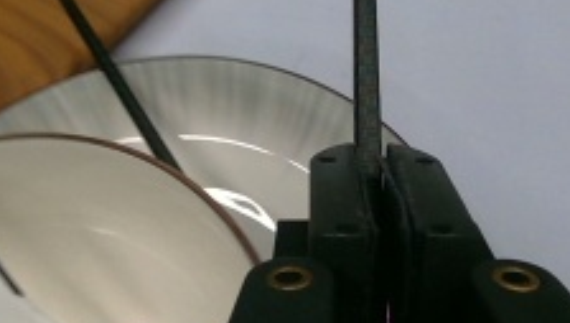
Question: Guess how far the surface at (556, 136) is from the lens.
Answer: About 8.2 in

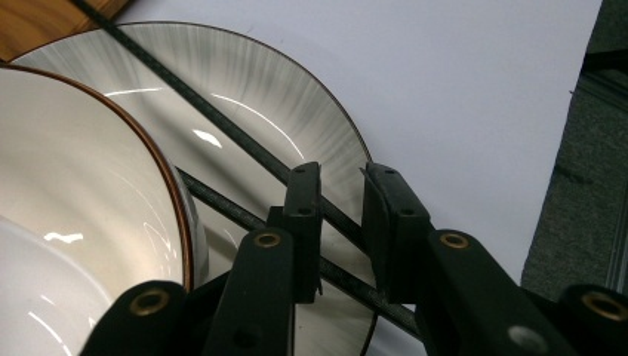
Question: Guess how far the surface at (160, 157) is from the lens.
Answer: About 2.9 in

